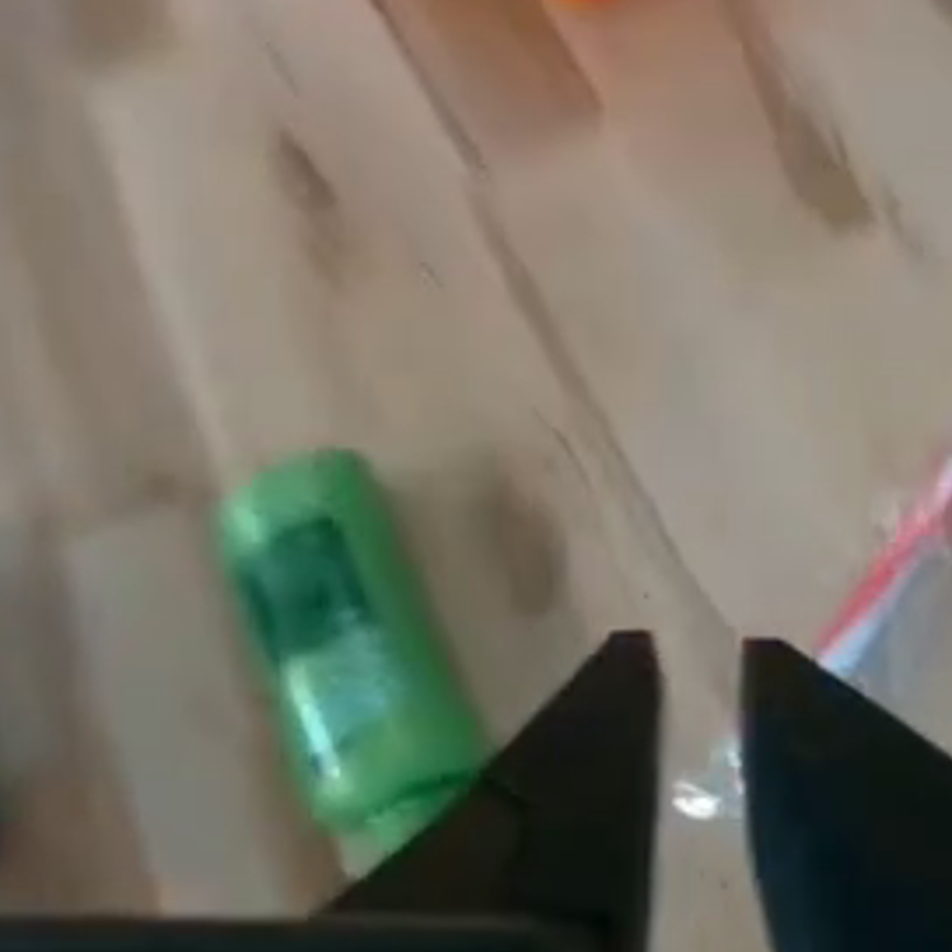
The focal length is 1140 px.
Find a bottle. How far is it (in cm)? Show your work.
Position in the image: (383, 733)
Opposite edges: (269, 690), (434, 621)
Span in pixels = √((434 - 269)² + (690 - 621)²) = 179 px
Real span ≈ 3.9 cm
Distance from the camera = focal length · real span / span in pixels = 1140 · 3.9 / 179 = 24.8 cm
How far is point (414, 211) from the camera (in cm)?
32.4
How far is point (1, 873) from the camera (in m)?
0.27
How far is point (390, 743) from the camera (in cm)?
23.7
